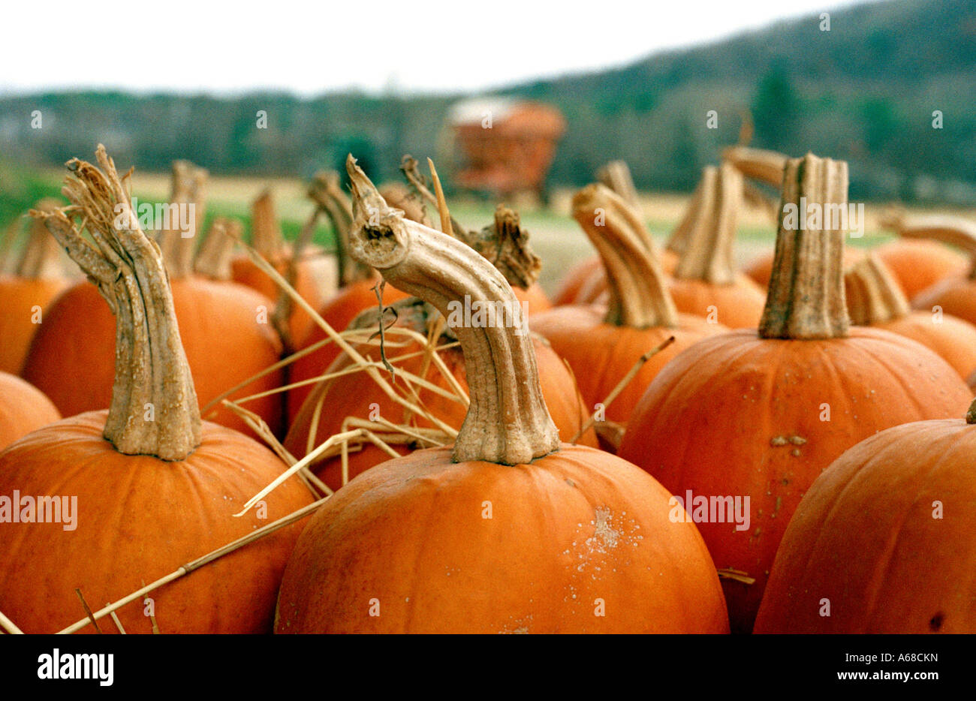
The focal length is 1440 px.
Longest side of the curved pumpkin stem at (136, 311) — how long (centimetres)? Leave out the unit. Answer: 15.9
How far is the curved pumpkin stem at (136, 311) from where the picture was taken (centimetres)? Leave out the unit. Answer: 73.7
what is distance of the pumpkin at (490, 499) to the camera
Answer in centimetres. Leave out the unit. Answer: 66.8
